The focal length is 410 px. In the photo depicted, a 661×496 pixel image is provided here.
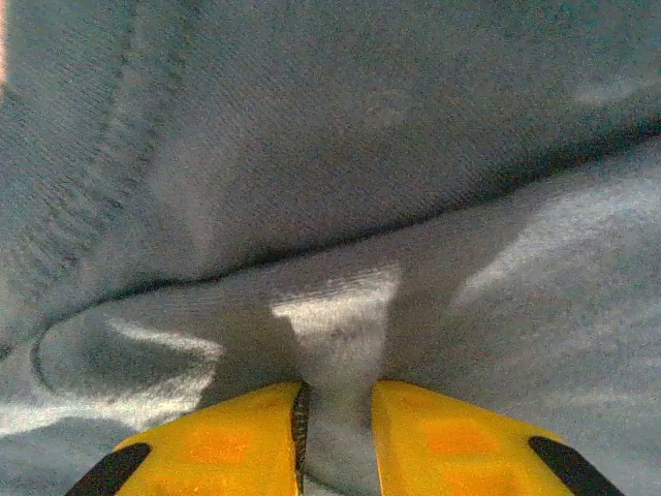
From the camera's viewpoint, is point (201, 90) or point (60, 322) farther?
point (60, 322)

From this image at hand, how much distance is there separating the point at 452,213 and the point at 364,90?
0.084ft

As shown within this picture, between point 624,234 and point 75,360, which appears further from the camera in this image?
point 75,360

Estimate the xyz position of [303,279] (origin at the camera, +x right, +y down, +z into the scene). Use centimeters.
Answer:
(-0.5, 0.6, 7.6)

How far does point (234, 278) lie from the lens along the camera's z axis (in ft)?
0.254

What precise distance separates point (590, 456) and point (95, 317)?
0.119 meters

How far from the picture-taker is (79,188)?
7.1cm

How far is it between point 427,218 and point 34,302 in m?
0.083

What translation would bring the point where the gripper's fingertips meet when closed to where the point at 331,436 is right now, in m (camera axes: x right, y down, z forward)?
(-0.002, 0.013, 0.008)

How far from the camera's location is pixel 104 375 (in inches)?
3.53

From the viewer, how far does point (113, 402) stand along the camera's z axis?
0.297 ft

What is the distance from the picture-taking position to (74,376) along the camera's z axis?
8.9 centimetres

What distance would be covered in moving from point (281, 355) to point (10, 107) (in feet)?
0.213

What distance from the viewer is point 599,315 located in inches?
3.02

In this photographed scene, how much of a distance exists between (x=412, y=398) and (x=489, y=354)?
0.063ft

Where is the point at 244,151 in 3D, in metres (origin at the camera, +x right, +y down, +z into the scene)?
(-0.014, -0.016, 0.067)

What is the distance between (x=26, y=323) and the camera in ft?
0.295

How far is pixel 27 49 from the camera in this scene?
6.2cm

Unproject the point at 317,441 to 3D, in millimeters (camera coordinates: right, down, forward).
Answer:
(-3, 49, 103)

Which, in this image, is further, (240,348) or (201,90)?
(240,348)

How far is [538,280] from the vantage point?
7.5 centimetres

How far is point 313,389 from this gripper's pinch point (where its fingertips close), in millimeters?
7

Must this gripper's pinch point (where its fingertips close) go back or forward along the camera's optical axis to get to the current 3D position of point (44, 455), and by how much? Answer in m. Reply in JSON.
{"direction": "forward", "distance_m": 0.020}

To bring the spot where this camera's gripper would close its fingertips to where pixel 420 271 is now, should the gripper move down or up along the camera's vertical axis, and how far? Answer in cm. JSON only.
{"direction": "up", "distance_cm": 3.1}

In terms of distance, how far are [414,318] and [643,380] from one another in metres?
0.051
